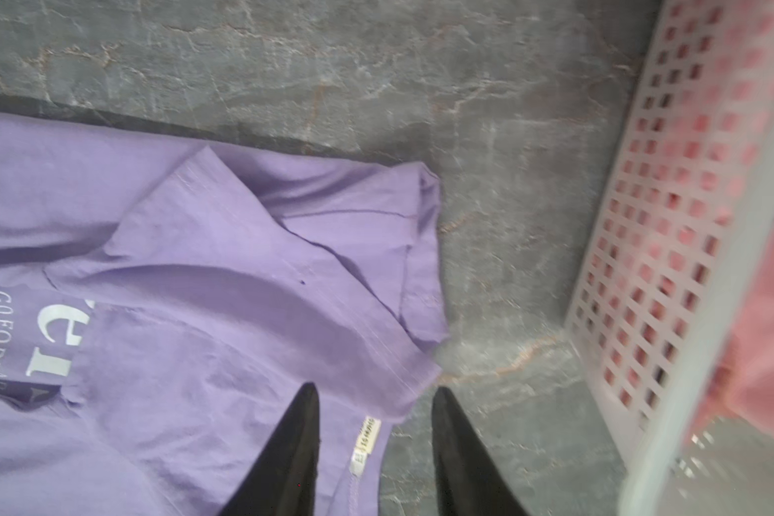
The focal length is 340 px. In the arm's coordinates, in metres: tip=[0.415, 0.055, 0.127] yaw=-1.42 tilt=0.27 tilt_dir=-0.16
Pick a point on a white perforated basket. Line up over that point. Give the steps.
White perforated basket: at (737, 79)
Spot straight below the gripper: (358, 265)
Gap right in the image: about 0.136 m
Gap up in the image: about 0.090 m
Image right, in the arm's axes = (cos(yaw), sin(yaw)) = (cos(-1.42), sin(-1.42)) = (0.150, -0.989)
Image up, in the arm's axes = (-sin(yaw), cos(yaw)) = (0.989, 0.150)
Move = gap right * image right + gap up * image up = 0.136 * (0.150, -0.989) + 0.090 * (0.989, 0.150) = (0.109, -0.121) m
Target = tip + move = (0.415, 0.055) + (0.109, -0.121) = (0.524, -0.066) m
Length of the move = sqrt(0.109^2 + (-0.121)^2) = 0.163 m
Lined up to begin with (within 0.02 m)? 0.163 >= 0.02, so no
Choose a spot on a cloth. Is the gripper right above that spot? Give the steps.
Cloth: at (127, 282)
Spot straight below the gripper: (358, 265)
Gap right in the image: about -0.125 m
Gap up in the image: about -0.002 m
Image right, in the arm's axes = (cos(yaw), sin(yaw)) = (cos(-1.42), sin(-1.42)) = (0.150, -0.989)
Image up, in the arm's axes = (-sin(yaw), cos(yaw)) = (0.989, 0.150)
Move = gap right * image right + gap up * image up = -0.125 * (0.150, -0.989) + (-0.002) * (0.989, 0.150) = (-0.021, 0.123) m
Target = tip + move = (0.415, 0.055) + (-0.021, 0.123) = (0.394, 0.178) m
Length of the move = sqrt((-0.021)^2 + 0.123^2) = 0.125 m
Lined up (within 0.02 m)? 0.125 >= 0.02, so no
